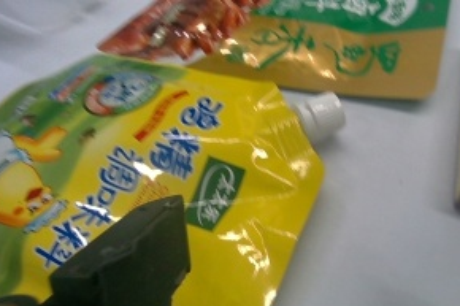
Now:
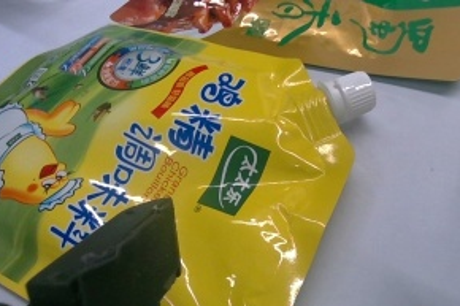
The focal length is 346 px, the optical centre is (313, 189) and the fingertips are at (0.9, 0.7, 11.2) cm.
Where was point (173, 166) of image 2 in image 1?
[155, 187]
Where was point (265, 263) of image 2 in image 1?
[241, 275]
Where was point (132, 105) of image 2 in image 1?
[115, 130]
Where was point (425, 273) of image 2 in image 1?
[396, 280]
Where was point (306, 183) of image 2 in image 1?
[280, 198]
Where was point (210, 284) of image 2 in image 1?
[188, 297]
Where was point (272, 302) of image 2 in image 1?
out of view
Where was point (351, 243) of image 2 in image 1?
[324, 254]
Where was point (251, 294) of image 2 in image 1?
[227, 305]
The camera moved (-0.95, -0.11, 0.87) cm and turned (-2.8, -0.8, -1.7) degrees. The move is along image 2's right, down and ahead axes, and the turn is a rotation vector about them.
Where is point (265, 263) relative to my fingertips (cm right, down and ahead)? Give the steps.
Match in image 1: (241, 275)
Lens distortion: small
Corrected for the turn = (241, 275) rotated by (2.8, 0.8, 1.7) degrees = (245, 255)
Disparity in x = 245 - 265 = -20 px
Pixels from centre = 245 - 313 = -68 px
Depth = (focal length * move right - pixels from centre * move ahead) / disparity = (346 * (-0.95) - (-68) * 0.87) / (-20) = (-328.7 - (-59.16)) / (-20) = -269.54 / (-20) = 13.5 cm
Right of the camera = (x - centre x) * depth / focal length = (265 - 313) * 13.5 / 346 = -1.9 cm
Down from the camera = (y - centre y) * depth / focal length = (263 - 189) * 13.5 / 346 = 2.9 cm
From the fingertips = (right, down, depth) - fingertips = (-1.9, 2.9, 13.5) - (0.9, 0.7, 11.2) = (-2.8, 2.2, 2.3) cm
If I closed now, would that point be between the fingertips? no
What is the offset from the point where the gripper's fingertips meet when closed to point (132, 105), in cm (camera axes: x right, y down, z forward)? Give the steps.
Match in image 1: (115, 130)
Lens distortion: small
Corrected for the turn = (115, 130) rotated by (2.8, 0.8, 1.7) degrees = (122, 107)
Disparity in x = 122 - 132 = -10 px
Pixels from centre = 122 - 313 = -191 px
Depth = (focal length * move right - pixels from centre * move ahead) / disparity = (346 * (-0.95) - (-191) * 0.87) / (-10) = (-328.7 - (-166.17)) / (-10) = -162.53 / (-10) = 16.3 cm
Right of the camera = (x - centre x) * depth / focal length = (132 - 313) * 16.3 / 346 = -8.5 cm
Down from the camera = (y - centre y) * depth / focal length = (105 - 189) * 16.3 / 346 = -4.0 cm
From the fingertips = (right, down, depth) - fingertips = (-8.5, -4.0, 16.3) - (0.9, 0.7, 11.2) = (-9.4, -4.7, 5.1) cm
If I closed now, would that point be between the fingertips? no
